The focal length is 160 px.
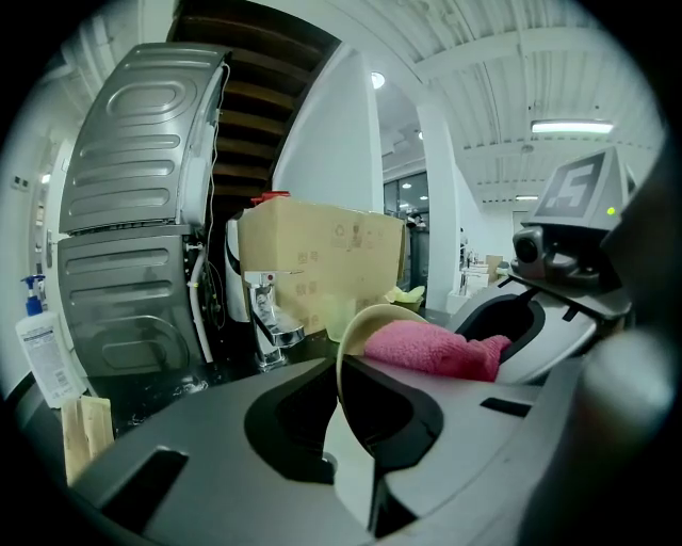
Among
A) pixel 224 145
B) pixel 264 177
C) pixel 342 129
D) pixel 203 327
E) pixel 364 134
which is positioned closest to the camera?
pixel 203 327

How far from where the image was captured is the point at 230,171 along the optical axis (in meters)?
1.305

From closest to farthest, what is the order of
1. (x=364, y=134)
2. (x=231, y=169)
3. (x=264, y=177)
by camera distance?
(x=364, y=134) → (x=231, y=169) → (x=264, y=177)

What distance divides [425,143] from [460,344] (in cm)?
187.3

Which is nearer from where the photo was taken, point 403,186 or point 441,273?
point 441,273

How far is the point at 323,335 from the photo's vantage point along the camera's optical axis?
37.4 centimetres

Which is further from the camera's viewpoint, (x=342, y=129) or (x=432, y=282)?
(x=432, y=282)

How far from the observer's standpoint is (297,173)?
53.40 inches

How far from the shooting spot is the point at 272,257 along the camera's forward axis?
330mm

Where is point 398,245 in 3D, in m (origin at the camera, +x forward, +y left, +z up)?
(0.619, -0.228, 0.106)

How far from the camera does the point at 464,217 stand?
3035 mm

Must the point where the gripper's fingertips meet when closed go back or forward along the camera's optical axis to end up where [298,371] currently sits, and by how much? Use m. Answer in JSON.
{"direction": "back", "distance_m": 0.033}

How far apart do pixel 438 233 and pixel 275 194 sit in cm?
132.6

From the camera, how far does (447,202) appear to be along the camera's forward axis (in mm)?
1174

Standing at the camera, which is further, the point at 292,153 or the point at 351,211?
the point at 292,153

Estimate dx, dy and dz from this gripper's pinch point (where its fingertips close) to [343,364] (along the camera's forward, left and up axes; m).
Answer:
(-0.013, 0.006, -0.006)

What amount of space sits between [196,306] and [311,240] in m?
0.427

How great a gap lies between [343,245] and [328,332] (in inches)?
8.83

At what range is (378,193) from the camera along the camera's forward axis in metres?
0.813

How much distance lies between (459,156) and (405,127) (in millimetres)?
1378

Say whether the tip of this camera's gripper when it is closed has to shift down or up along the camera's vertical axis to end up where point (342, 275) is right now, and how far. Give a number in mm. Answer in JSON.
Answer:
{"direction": "up", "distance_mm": 44}

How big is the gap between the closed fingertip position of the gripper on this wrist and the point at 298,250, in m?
0.279

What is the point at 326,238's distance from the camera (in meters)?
0.389

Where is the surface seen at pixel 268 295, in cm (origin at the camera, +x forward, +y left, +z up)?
(25.5, 12.2, -4.0)

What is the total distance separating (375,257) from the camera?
0.536m

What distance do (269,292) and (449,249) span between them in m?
1.442

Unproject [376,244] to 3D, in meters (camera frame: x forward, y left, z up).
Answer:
(0.526, -0.119, 0.092)
